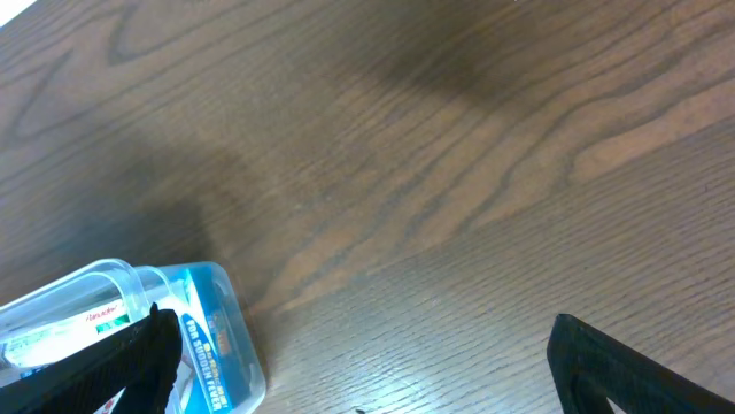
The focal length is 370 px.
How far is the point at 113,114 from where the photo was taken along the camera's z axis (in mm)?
314

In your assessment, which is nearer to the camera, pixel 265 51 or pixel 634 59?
pixel 634 59

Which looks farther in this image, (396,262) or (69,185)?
(69,185)

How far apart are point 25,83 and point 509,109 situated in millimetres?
418

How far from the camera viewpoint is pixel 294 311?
271mm

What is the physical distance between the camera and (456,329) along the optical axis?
24.4 centimetres

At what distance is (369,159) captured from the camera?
261 mm

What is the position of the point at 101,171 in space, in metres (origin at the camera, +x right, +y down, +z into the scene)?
(-0.224, -0.029, 0.315)

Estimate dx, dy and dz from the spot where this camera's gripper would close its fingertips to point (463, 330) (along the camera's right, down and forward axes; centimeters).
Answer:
(6.5, 4.7, 14.8)

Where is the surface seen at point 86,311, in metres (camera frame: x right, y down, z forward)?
(-0.161, 0.061, 0.214)

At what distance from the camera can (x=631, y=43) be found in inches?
8.82

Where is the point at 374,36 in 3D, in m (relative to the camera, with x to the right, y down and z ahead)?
(0.008, -0.119, 0.262)

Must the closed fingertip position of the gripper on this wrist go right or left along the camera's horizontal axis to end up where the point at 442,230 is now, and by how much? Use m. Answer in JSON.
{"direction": "right", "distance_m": 0.052}

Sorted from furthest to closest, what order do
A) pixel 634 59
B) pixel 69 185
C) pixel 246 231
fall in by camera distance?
pixel 69 185 > pixel 246 231 > pixel 634 59

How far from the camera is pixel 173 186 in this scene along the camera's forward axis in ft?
0.98

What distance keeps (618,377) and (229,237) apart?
0.26 meters

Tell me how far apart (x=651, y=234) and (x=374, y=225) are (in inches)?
6.62

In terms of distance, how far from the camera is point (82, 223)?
1.044 feet

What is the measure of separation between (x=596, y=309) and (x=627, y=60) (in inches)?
6.02

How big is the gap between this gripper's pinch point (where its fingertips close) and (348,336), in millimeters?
176

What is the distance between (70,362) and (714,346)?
295mm

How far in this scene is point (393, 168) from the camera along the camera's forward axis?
0.26m

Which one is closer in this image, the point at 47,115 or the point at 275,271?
the point at 275,271

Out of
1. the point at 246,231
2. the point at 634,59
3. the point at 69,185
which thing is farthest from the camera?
the point at 69,185

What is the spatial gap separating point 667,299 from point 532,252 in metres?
0.08

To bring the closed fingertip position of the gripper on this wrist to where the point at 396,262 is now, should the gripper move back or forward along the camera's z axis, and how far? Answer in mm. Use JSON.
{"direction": "forward", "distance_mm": 159}

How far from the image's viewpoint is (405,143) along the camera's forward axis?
25.5 cm
